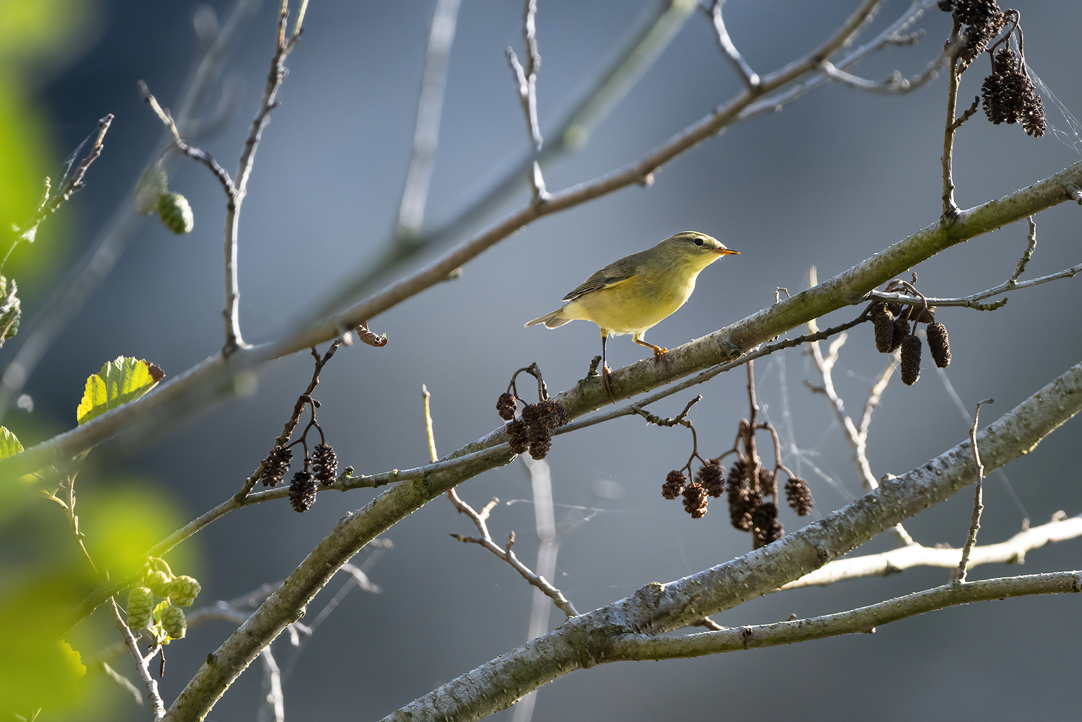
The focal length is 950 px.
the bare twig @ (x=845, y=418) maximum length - 14 cm.
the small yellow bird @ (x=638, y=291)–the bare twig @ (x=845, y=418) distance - 12 cm.
